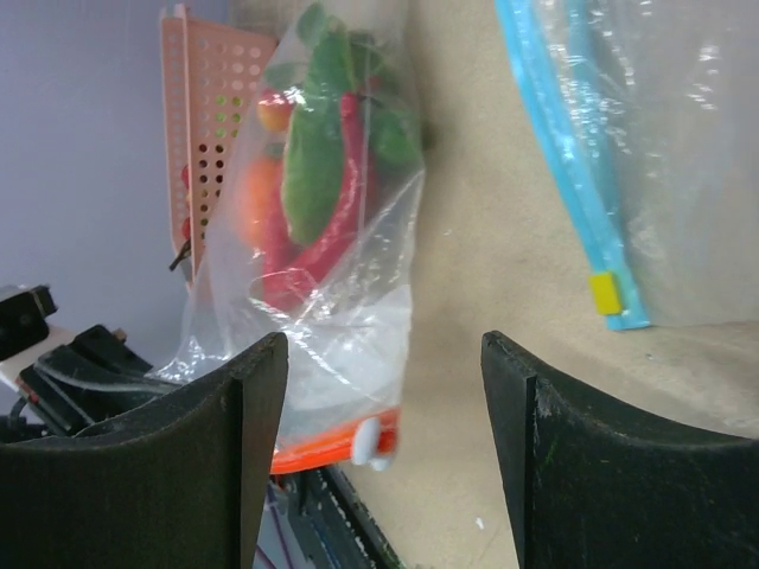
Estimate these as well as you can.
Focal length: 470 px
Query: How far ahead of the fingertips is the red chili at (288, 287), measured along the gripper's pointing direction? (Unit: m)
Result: about 0.082 metres
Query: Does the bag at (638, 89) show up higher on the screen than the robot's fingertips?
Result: yes
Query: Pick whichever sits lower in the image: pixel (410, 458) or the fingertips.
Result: pixel (410, 458)
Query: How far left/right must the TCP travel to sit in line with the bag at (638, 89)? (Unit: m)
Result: 0.082 metres to the right
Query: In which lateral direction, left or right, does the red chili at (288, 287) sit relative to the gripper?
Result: left
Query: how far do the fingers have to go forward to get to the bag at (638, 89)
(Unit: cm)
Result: about 6.2 centimetres
